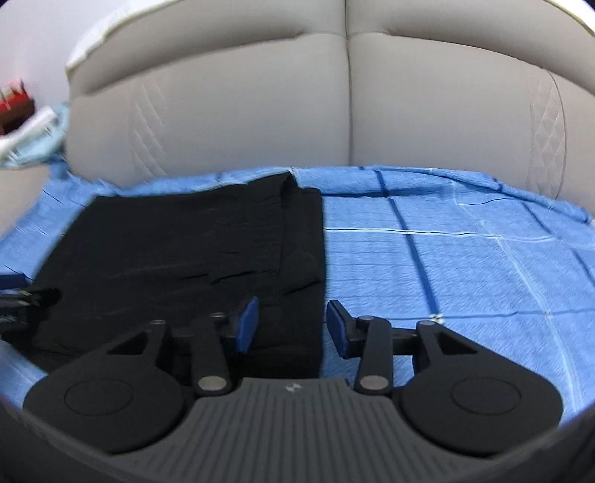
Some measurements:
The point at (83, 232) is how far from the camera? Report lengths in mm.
252 millimetres.

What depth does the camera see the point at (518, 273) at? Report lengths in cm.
17.2 centimetres.

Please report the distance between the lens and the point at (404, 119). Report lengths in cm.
32.8 centimetres.

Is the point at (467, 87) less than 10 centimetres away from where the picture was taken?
No.

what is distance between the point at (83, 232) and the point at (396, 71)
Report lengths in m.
0.443 metres.

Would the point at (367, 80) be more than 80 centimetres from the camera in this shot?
No.

